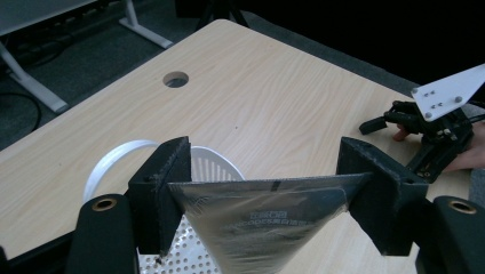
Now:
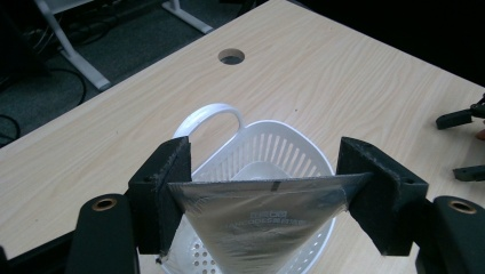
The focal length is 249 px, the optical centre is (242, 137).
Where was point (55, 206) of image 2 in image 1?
out of view
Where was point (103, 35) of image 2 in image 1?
[57, 55]
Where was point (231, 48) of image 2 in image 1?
[176, 71]
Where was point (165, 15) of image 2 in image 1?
[123, 31]
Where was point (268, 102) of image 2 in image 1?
[210, 121]
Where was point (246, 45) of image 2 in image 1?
[191, 66]
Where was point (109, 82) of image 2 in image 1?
[66, 104]
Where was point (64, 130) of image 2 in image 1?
[2, 168]
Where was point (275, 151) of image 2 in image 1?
[207, 172]
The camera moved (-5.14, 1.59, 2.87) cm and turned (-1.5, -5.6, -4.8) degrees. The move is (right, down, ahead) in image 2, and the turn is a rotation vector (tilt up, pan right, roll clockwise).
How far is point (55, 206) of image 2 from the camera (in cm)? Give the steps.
In image 1: out of view, so can't triangulate
Estimated depth ≈ 29.0 cm
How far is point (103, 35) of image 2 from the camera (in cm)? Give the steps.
In image 1: (57, 55)
Lens distortion: small
Without the rotation = (57, 55) rotated by (1.5, 5.6, 4.8) degrees = (98, 40)
Parallax in x = 98 - 103 = -5 px, too small to triangulate
Estimated depth ≈ 160.9 cm
